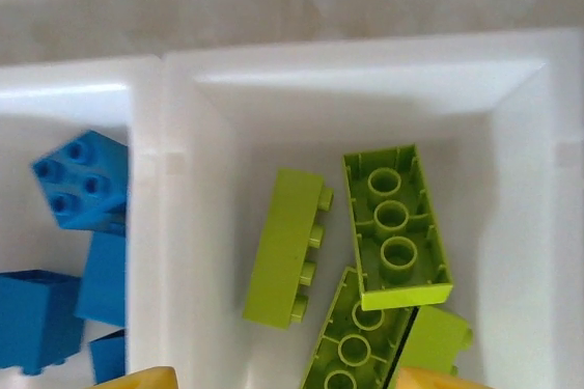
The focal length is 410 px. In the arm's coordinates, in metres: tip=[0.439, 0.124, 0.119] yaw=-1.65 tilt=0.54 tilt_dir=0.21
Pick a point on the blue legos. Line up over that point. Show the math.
Blue legos: at (79, 180)
Where the gripper would land: (317, 330)
Error right in the image ≈ -0.096 m
Error up in the image ≈ 0.063 m
Image right, in the arm's axes = (cos(yaw), sin(yaw)) = (cos(-1.65), sin(-1.65)) = (-0.079, -0.997)
Image up, in the arm's axes = (-sin(yaw), cos(yaw)) = (0.997, -0.079)
Move = error right · image right + error up · image up = -0.096 · (-0.079, -0.997) + 0.063 · (0.997, -0.079) = (0.070, 0.091) m
New position = tip + move = (0.439, 0.124) + (0.070, 0.091) = (0.509, 0.215) m
Length of the move = √(0.070² + 0.091²) = 0.115 m
Already lined up (within 0.02 m)? 0.115 ≥ 0.02, so no
